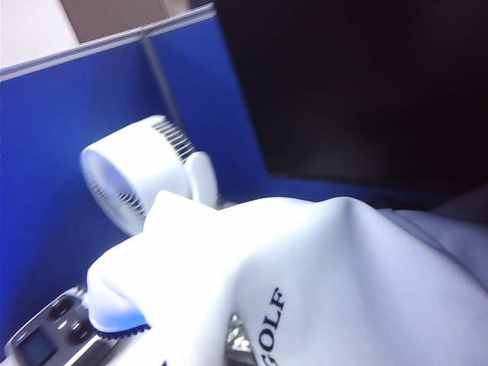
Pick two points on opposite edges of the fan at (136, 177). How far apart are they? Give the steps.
Physical size ≈ 23.4 cm
Edge pixels: (91, 192), (206, 154)
Size in pixels = √((206 − 91)² + (192 − 154)²) = 121 px
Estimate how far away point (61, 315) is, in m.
0.62
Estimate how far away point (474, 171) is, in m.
0.35
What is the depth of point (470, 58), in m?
0.29
